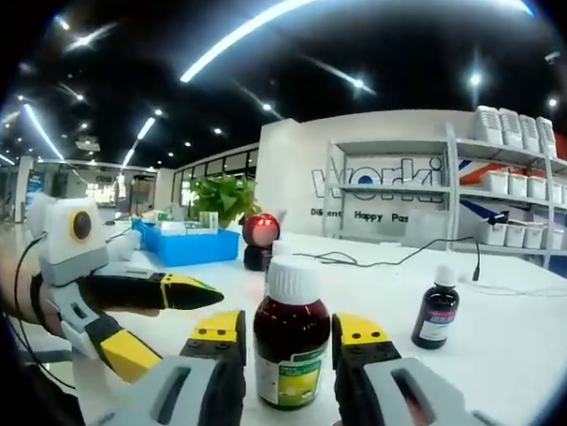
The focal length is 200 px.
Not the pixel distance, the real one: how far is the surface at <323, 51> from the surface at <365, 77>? 74 cm
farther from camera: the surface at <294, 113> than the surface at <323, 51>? yes
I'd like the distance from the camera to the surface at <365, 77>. 213 cm
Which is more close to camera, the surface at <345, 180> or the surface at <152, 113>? the surface at <345, 180>
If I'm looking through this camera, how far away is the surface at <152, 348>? 14 cm
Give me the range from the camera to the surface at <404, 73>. 179 cm
